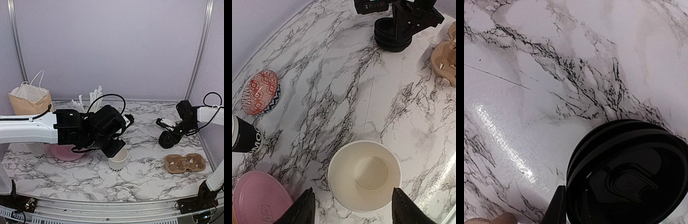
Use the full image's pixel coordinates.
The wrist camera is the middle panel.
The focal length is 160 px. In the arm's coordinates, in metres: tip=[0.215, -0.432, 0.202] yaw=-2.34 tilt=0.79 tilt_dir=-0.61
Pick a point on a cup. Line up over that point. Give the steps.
Cup: at (364, 176)
Where the gripper would land: (371, 179)
Offset right in the image ≈ -0.011 m
Offset up in the image ≈ 0.006 m
Image right, in the arm's axes = (cos(yaw), sin(yaw)) = (cos(-2.34), sin(-2.34)) = (-0.696, -0.718)
Image up, in the arm's axes = (-sin(yaw), cos(yaw)) = (0.718, -0.696)
Move = offset right × image right + offset up × image up = -0.011 × (-0.696, -0.718) + 0.006 × (0.718, -0.696) = (0.012, 0.004) m
New position = tip + move = (0.215, -0.432) + (0.012, 0.004) = (0.227, -0.428) m
Distance to move = √(0.012² + 0.004²) = 0.013 m
Lined up before the move (within 0.02 m)? 0.013 < 0.02, so yes
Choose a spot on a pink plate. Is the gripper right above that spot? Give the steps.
Pink plate: at (262, 201)
Where the gripper would land: (371, 179)
Offset right in the image ≈ -0.246 m
Offset up in the image ≈ -0.068 m
Image right, in the arm's axes = (cos(yaw), sin(yaw)) = (cos(-2.34), sin(-2.34)) = (-0.696, -0.718)
Image up, in the arm's axes = (-sin(yaw), cos(yaw)) = (0.718, -0.696)
Move = offset right × image right + offset up × image up = -0.246 × (-0.696, -0.718) + (-0.068) × (0.718, -0.696) = (0.122, 0.224) m
New position = tip + move = (0.215, -0.432) + (0.122, 0.224) = (0.337, -0.208) m
Distance to move = √(0.122² + 0.224²) = 0.255 m
Lined up (within 0.02 m)? 0.255 ≥ 0.02, so no
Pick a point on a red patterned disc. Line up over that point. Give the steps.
Red patterned disc: at (260, 92)
Where the gripper would land: (371, 179)
Offset right in the image ≈ -0.275 m
Offset up in the image ≈ 0.205 m
Image right, in the arm's axes = (cos(yaw), sin(yaw)) = (cos(-2.34), sin(-2.34)) = (-0.696, -0.718)
Image up, in the arm's axes = (-sin(yaw), cos(yaw)) = (0.718, -0.696)
Move = offset right × image right + offset up × image up = -0.275 × (-0.696, -0.718) + 0.205 × (0.718, -0.696) = (0.339, 0.055) m
New position = tip + move = (0.215, -0.432) + (0.339, 0.055) = (0.554, -0.377) m
Distance to move = √(0.339² + 0.055²) = 0.343 m
Lined up before the move (within 0.02 m)? 0.343 ≥ 0.02, so no
